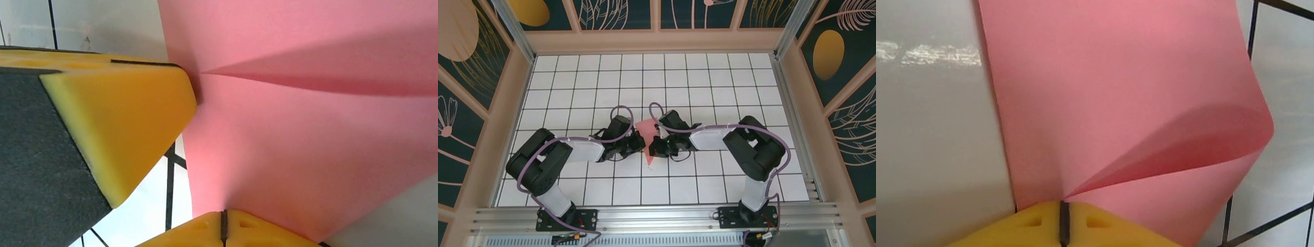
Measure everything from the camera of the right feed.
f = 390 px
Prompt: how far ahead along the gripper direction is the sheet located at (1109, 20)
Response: 26 millimetres.

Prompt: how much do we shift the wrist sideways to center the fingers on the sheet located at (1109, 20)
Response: Right by 11 millimetres.

